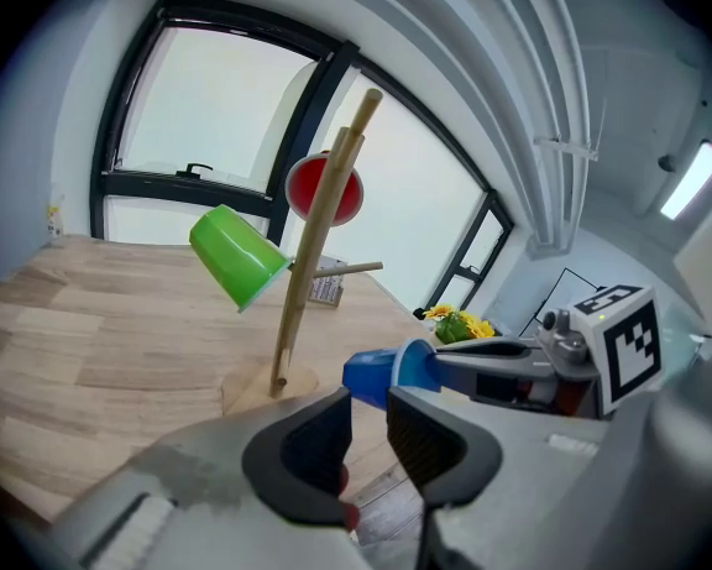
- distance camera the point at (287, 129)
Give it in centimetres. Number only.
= 68.1
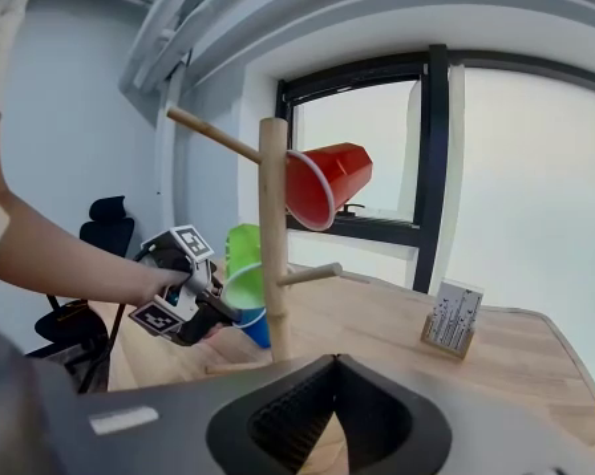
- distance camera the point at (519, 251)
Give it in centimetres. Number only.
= 53.8
